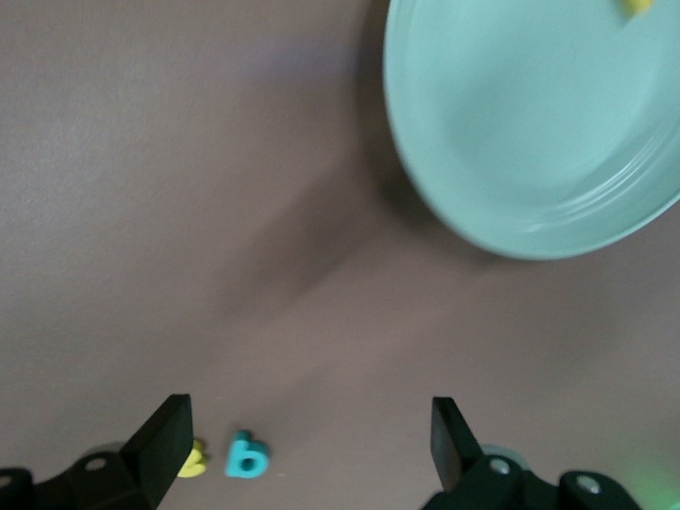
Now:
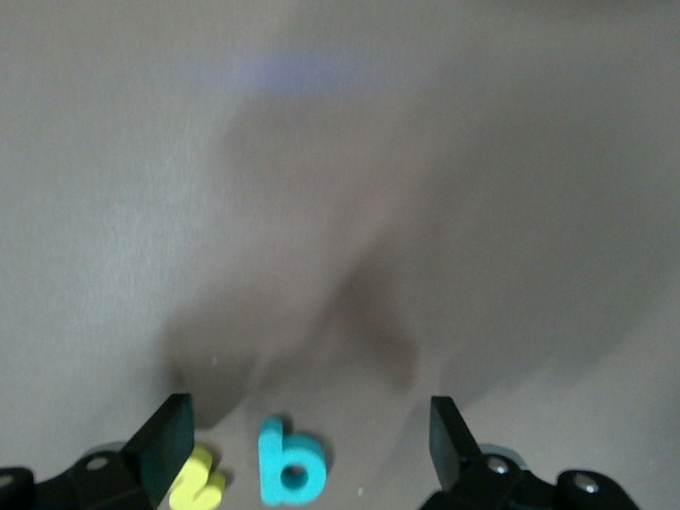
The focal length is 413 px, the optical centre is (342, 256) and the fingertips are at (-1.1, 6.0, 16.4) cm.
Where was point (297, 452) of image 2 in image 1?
[254, 452]
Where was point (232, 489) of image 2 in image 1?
[209, 464]
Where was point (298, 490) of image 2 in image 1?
[249, 470]
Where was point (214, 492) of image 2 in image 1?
[200, 466]
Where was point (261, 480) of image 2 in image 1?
[228, 463]
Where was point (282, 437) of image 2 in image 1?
[247, 443]
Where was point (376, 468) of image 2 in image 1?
[295, 463]
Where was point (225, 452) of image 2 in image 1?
[210, 444]
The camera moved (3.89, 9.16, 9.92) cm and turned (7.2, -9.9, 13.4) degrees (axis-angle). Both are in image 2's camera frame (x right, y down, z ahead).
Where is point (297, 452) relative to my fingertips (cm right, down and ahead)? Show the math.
Same point in image 1: (254, 452)
Lens distortion: small
Corrected for the turn = (254, 452) rotated by (-7.2, 9.9, -13.4) degrees = (379, 525)
Parallax in x = 379 - 297 = 82 px
Pixels from centre = 379 - 342 = 37 px
Depth = (focal length · move right - pixels from centre · move ahead) / parallax = (413 · 3.89 - 37 · 9.92) / 82 = (1606.57 - 367.04) / 82 = 1239.53 / 82 = 15.1 cm
Right of the camera = (x - centre x) · depth / focal length = (297 - 342) · 15.1 / 413 = -1.6 cm
Down from the camera = (y - centre y) · depth / focal length = (452 - 256) · 15.1 / 413 = 7.2 cm
From the fingertips = (right, down, depth) - fingertips = (-1.6, 7.2, 15.1) - (-1.1, 6.0, 16.4) = (-0.5, 1.2, -1.3) cm
Between the fingers? maybe
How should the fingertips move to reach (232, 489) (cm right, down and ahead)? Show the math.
Same point in image 1: (209, 464)
Lens distortion: small
Corrected for the turn = (209, 464) rotated by (-7.2, 9.9, -13.4) degrees = (336, 544)
Parallax in x = 336 - 232 = 104 px
Pixels from centre = 336 - 342 = -6 px
Depth = (focal length · move right - pixels from centre · move ahead) / parallax = (413 · 3.89 - (-6) · 9.92) / 104 = (1606.57 - (-59.52)) / 104 = 1666.09 / 104 = 16.0 cm
Right of the camera ≈ -4.4 cm
Down from the camera ≈ 9.1 cm
From the fingertips = (right, down, depth) - fingertips = (-4.4, 9.1, 16.0) - (-1.1, 6.0, 16.4) = (-3.3, 3.1, -0.4) cm
Between the fingers? no
